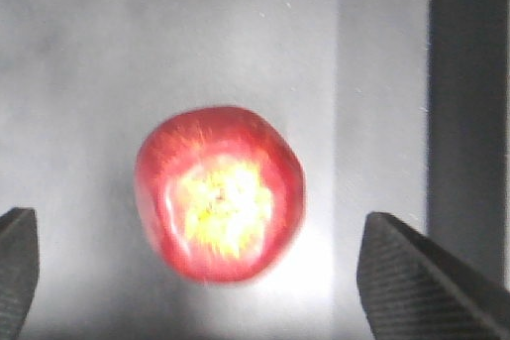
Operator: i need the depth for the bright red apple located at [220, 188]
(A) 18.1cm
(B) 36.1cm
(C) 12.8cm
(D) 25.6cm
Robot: (A) 18.1cm
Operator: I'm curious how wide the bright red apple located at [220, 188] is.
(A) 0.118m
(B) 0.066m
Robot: (B) 0.066m
